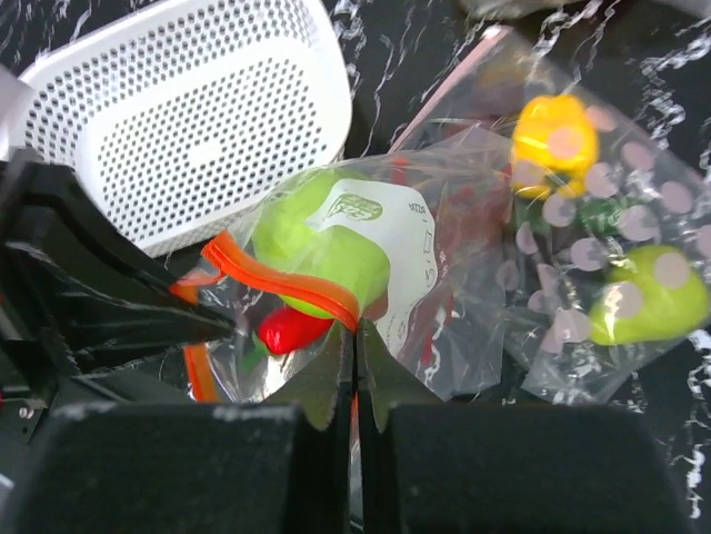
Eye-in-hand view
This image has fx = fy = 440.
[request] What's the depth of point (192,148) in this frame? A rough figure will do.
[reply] 491 millimeters
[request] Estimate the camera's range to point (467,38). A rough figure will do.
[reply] 455 millimeters
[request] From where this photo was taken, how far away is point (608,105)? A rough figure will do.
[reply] 414 millimeters
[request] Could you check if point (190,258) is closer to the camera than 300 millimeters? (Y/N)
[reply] N
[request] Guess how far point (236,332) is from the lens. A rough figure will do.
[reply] 252 millimeters
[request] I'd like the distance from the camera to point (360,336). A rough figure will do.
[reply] 124 millimeters
